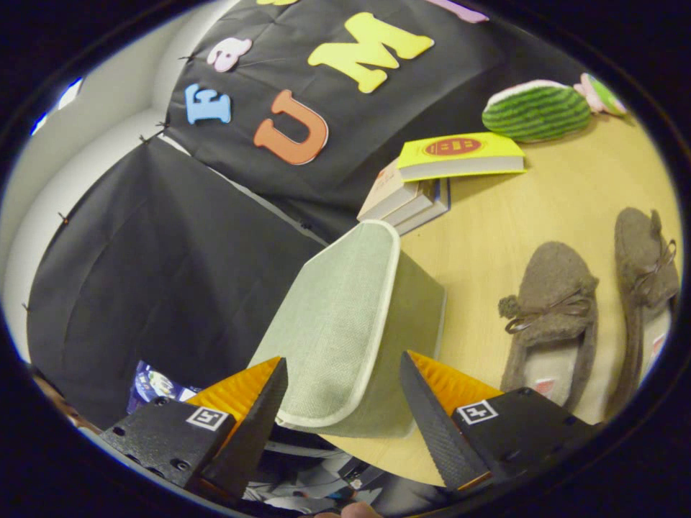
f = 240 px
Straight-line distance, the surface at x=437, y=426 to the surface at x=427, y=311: 226 mm.
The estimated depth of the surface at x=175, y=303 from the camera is 858 mm.
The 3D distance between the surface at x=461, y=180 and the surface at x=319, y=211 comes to 710 mm.
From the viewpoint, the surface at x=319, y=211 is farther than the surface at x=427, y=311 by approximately 791 mm.
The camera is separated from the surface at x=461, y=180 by 479 mm.
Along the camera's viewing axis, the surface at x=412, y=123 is 589 mm out.
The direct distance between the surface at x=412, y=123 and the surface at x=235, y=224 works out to 897 mm.
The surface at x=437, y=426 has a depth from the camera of 64 mm.
